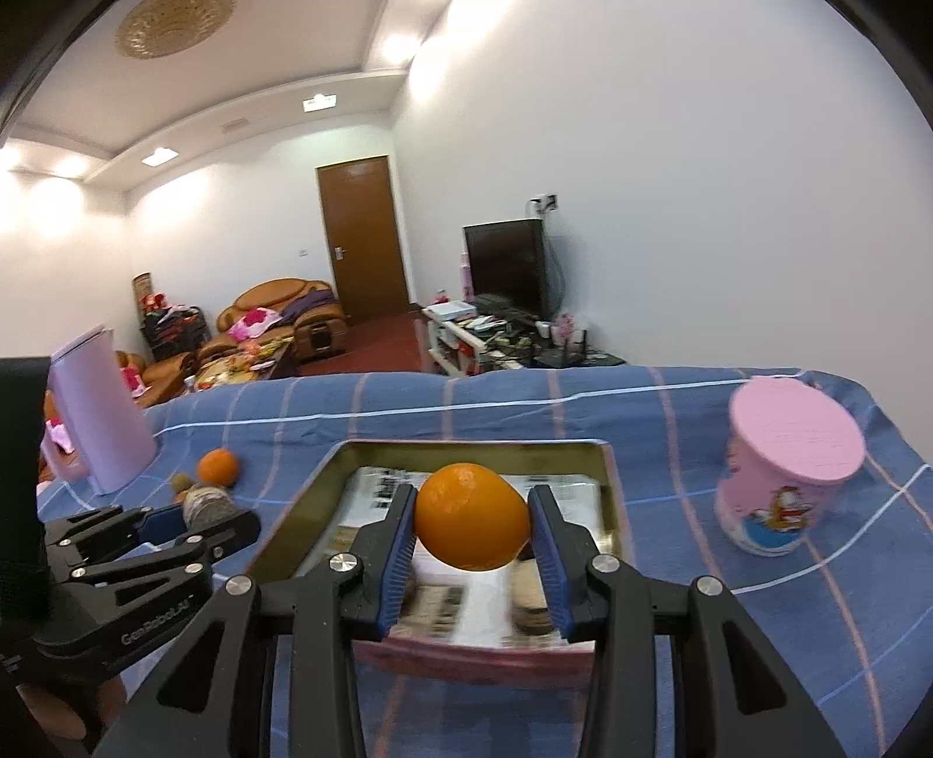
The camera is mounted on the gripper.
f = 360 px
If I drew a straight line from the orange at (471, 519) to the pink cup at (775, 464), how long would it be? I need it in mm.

About 161 millimeters.

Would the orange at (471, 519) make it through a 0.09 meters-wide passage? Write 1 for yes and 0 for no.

1

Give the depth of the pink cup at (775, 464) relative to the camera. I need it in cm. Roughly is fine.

About 13 centimeters.

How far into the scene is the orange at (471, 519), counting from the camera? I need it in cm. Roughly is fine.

About 10 centimeters.

